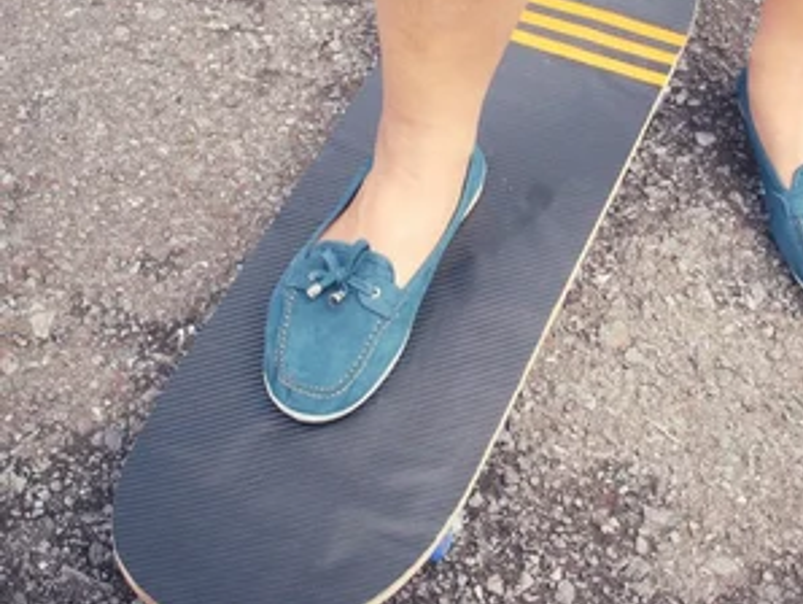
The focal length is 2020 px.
the blue suede loafer @ x=346, y=316 span across = 0.10 m
the blue suede loafer @ x=346, y=316 observed depth = 1.45 m
